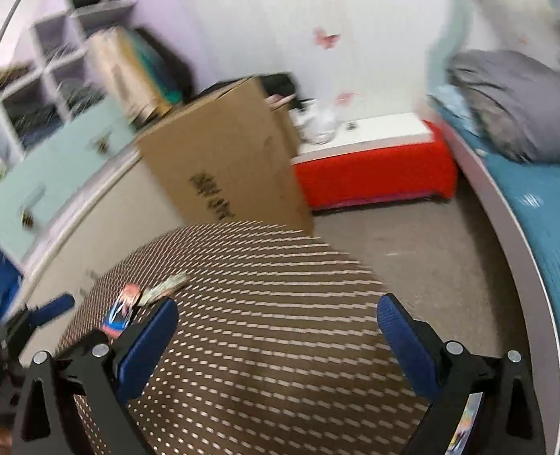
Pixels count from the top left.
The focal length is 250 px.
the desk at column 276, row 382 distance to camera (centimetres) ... 17.2
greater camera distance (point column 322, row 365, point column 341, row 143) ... point column 341, row 143
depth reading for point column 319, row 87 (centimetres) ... 119.6
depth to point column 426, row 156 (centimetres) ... 96.4
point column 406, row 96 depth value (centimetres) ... 109.4
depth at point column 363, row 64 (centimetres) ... 104.1
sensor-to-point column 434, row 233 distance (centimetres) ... 101.9
